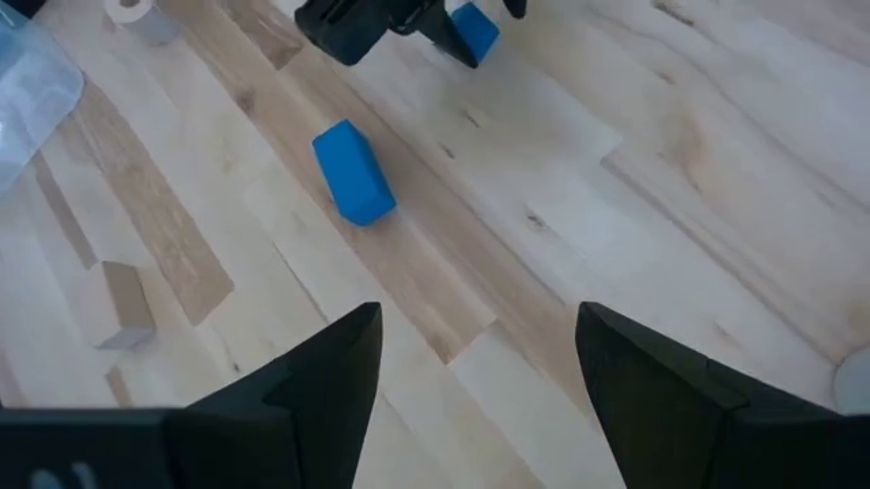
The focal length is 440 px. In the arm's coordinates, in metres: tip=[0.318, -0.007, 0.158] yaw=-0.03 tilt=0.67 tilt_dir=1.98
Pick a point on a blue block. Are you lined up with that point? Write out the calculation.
Blue block: pixel (363, 198)
Spot straight below the gripper: (548, 345)
Error right in the picture ≈ -0.105 m
Error up in the picture ≈ 0.090 m
Picture right, in the arm's axes = (cos(yaw), sin(yaw)) = (cos(-0.03), sin(-0.03)) = (1.000, -0.030)
Picture up, in the arm's axes = (-sin(yaw), cos(yaw)) = (0.030, 1.000)
Move = error right · picture right + error up · picture up = -0.105 · (1.000, -0.030) + 0.090 · (0.030, 1.000) = (-0.102, 0.093) m
New position = tip + move = (0.318, -0.007) + (-0.102, 0.093) = (0.216, 0.086) m
Distance to move = √((-0.102)² + 0.093²) = 0.138 m
Lined up (within 0.02 m)? 0.138 ≥ 0.02, so no
